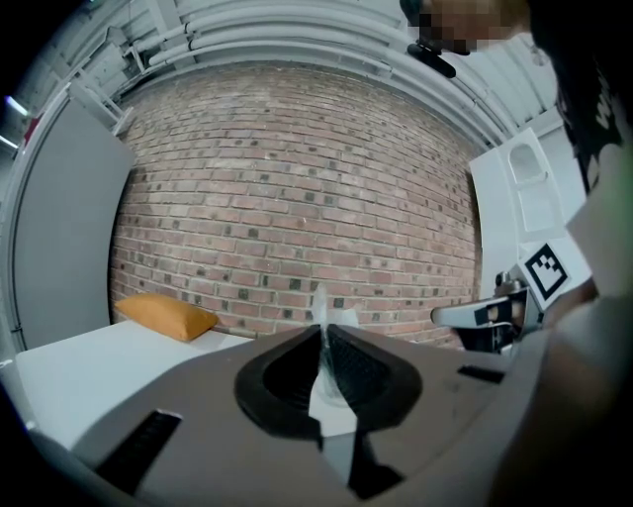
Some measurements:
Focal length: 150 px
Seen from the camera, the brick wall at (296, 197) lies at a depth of 58 centimetres.
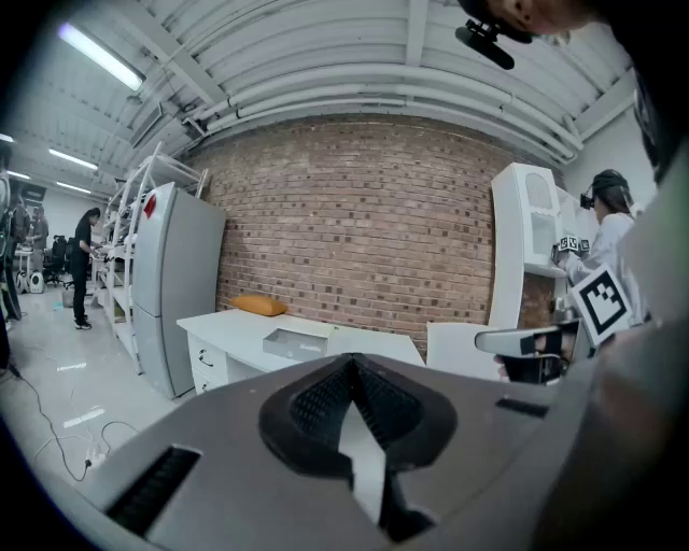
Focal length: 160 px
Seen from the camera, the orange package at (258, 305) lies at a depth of 100 centimetres.
